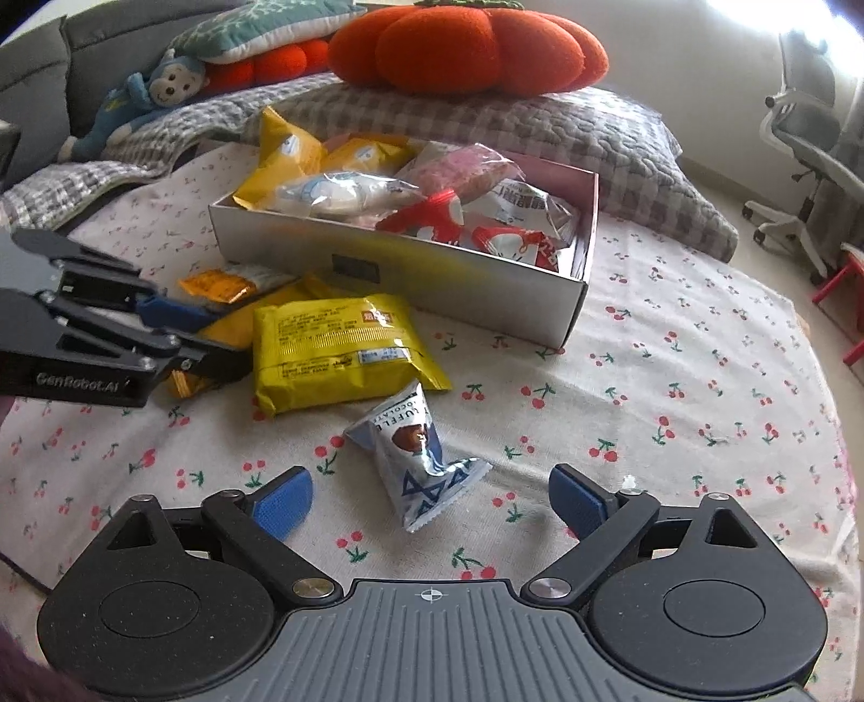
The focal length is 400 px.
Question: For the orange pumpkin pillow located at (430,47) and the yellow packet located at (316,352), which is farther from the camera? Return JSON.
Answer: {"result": "orange pumpkin pillow"}

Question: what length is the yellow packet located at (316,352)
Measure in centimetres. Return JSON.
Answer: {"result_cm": 8.0}

